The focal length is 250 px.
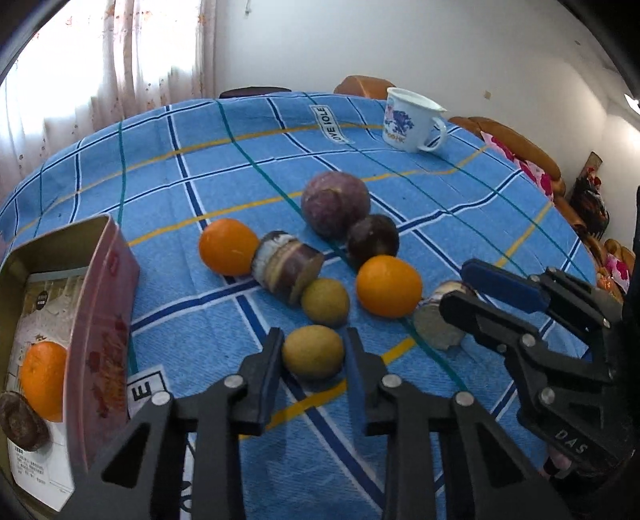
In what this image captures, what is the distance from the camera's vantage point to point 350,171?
0.846ft

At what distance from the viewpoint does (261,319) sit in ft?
0.437

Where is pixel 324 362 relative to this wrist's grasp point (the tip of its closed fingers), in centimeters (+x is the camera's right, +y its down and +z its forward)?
(0.5, 0.4, -2.8)

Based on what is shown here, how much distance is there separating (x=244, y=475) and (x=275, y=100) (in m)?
0.422

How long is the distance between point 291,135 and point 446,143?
0.926 feet

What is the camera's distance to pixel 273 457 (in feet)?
0.282

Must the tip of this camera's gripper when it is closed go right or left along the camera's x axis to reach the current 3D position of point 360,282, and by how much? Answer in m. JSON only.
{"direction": "right", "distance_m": 0.027}

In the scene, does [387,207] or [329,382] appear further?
[387,207]

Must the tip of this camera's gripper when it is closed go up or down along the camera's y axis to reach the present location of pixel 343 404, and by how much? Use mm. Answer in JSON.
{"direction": "down", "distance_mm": 29}

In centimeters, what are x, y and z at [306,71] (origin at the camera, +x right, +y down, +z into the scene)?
(-6.2, -189.0, 170.0)

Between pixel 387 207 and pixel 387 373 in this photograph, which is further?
pixel 387 207

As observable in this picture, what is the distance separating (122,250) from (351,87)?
63.40 inches

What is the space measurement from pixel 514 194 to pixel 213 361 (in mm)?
433

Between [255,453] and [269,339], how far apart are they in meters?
0.055

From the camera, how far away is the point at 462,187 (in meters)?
0.290

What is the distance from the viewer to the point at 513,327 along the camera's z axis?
0.078 metres

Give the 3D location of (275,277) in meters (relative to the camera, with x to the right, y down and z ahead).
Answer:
(-0.019, 0.002, 0.125)

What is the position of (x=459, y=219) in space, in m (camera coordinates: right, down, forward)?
(0.158, -0.058, 0.226)

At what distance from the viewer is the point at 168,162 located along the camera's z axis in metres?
0.243

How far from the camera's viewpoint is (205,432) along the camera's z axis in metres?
0.053

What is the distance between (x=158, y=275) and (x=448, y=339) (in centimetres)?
18.9

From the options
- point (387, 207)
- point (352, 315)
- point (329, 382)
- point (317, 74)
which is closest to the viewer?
point (329, 382)

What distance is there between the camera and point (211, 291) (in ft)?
0.462

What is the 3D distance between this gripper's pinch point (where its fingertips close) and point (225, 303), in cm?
5.5

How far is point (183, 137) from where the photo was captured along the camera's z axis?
0.257 metres

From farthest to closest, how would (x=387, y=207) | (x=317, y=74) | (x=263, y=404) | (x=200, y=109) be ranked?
(x=317, y=74), (x=200, y=109), (x=387, y=207), (x=263, y=404)

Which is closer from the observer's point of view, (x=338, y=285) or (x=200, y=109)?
(x=338, y=285)
